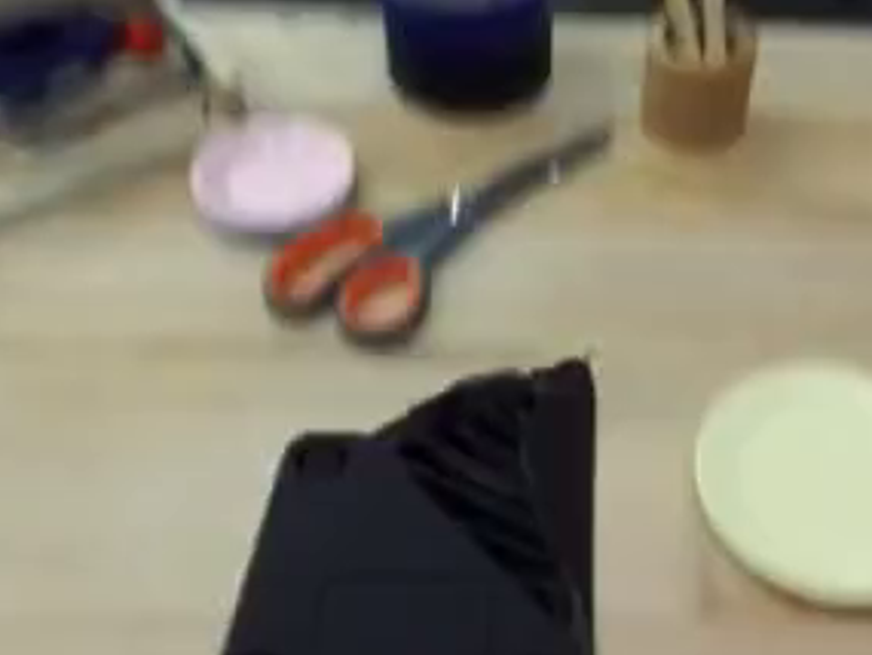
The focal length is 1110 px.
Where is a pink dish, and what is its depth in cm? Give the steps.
Position in the image: (273, 172)
Edges: (191, 174), (353, 174)
Size in the image = 353 - 191 = 162 px
Actual size ≈ 8.1 cm
Distance = focal length * actual size / size in the image = 1110 * 8.1 / 162 = 55.5 cm
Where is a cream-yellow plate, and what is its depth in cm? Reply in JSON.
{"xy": [836, 479], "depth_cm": 45.7}
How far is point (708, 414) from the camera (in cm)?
47.4
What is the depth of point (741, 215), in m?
0.574
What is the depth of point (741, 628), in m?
0.416
